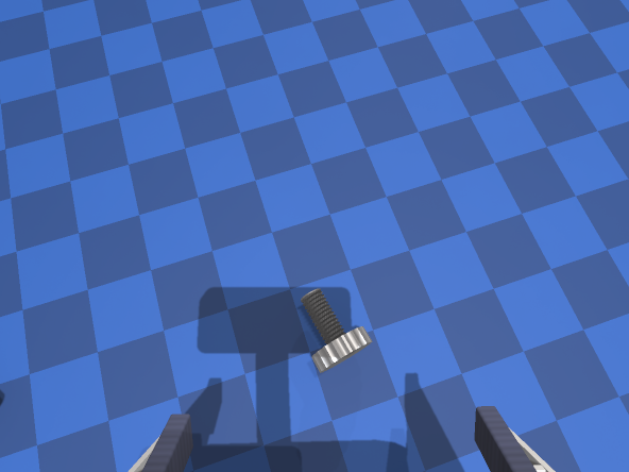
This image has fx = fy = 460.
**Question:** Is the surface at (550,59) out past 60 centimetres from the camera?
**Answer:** No

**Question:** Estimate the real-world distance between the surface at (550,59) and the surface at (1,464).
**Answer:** 38.0 centimetres

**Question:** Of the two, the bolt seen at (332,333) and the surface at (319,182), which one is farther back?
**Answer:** The surface at (319,182)

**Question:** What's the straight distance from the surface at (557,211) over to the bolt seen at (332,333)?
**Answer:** 14.7 centimetres

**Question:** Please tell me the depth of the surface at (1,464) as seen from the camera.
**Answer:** 21.9 centimetres

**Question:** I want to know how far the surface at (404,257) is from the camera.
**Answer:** 25.1 centimetres

